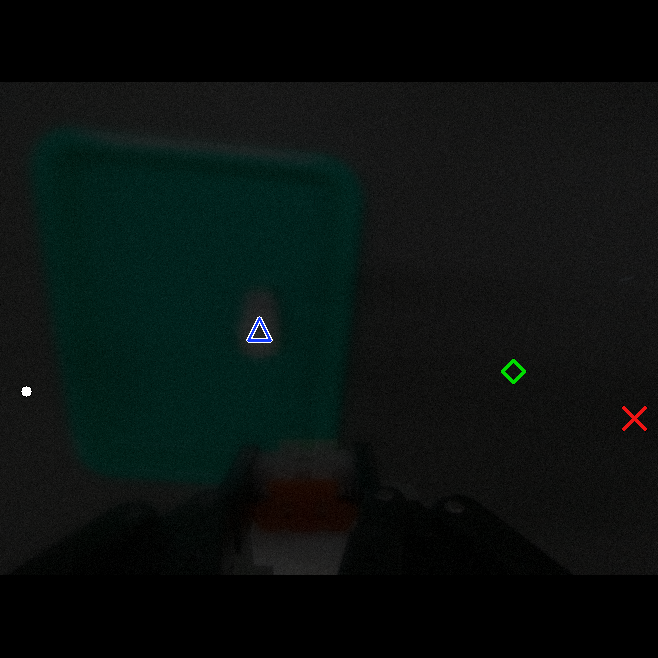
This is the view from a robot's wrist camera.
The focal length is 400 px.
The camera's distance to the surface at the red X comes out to 43.3 centimetres.
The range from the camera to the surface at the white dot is 41.0 centimetres.
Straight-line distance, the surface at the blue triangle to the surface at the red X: 41.6 centimetres.
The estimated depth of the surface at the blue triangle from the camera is 35.3 centimetres.
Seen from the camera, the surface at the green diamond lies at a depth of 41.1 centimetres.
